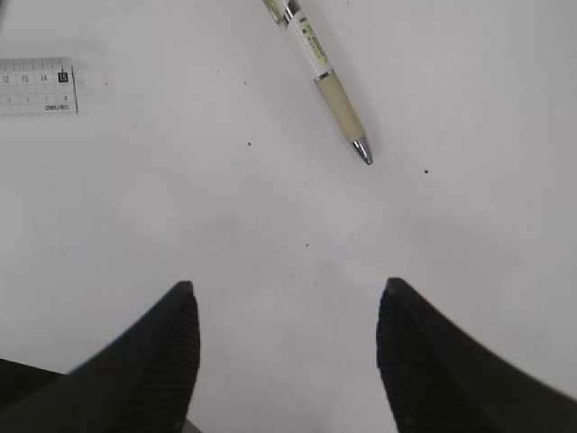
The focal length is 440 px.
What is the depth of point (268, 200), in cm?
25.5
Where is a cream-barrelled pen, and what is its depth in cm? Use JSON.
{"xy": [287, 13], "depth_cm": 22.5}
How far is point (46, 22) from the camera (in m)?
0.235
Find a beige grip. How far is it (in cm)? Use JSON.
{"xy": [334, 92], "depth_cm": 23.2}
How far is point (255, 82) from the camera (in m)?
0.241
